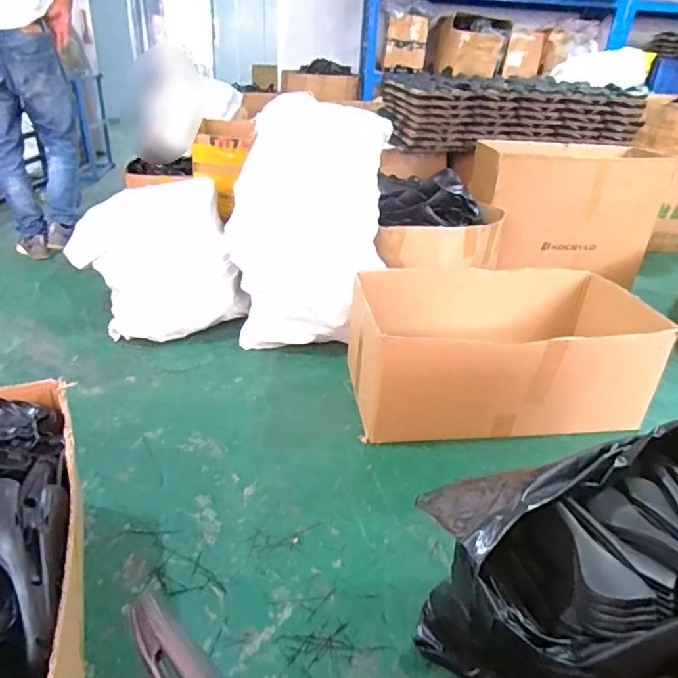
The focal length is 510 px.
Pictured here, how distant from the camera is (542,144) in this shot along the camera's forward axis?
2220 mm

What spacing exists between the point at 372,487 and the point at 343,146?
1074 millimetres

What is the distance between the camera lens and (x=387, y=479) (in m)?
1.203

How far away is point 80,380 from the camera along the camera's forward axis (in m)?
1.488

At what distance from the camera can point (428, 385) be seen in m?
1.266

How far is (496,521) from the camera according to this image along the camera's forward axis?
670 millimetres

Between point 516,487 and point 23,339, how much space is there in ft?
5.246

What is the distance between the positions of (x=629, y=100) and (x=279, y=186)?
5.376ft

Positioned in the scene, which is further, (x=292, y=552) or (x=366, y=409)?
(x=366, y=409)

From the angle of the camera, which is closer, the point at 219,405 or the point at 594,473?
the point at 594,473

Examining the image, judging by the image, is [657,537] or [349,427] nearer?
[657,537]

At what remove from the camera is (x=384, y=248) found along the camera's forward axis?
5.810 ft

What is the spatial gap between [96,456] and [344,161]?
1143mm

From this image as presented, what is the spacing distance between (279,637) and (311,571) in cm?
14.0

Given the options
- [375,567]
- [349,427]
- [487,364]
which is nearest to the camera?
[375,567]

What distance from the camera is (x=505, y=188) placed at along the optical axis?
6.404 feet

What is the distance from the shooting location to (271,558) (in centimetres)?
101.0

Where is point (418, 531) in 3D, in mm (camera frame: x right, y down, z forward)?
(170, 412, 1088)

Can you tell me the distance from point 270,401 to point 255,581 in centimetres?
58.3

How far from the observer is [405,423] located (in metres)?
1.297

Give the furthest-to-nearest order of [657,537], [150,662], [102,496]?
1. [102,496]
2. [657,537]
3. [150,662]

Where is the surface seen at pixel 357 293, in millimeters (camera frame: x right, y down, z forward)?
(54, -130, 1468)

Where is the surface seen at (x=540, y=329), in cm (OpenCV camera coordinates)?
(67.8, -3.2, 171.0)
